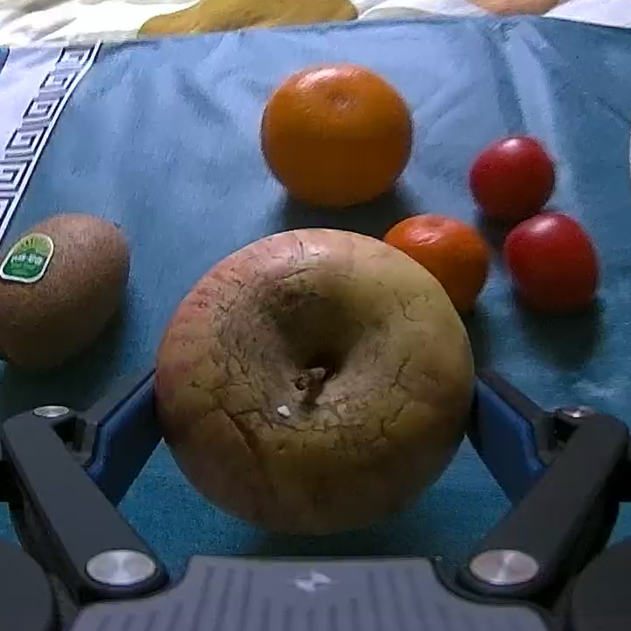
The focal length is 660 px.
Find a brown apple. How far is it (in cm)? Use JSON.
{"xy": [312, 371], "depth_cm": 11.8}
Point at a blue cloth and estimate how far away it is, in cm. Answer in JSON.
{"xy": [152, 145], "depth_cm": 29.6}
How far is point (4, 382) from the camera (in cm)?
21.6
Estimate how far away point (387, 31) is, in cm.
33.9
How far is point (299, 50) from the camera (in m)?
0.34
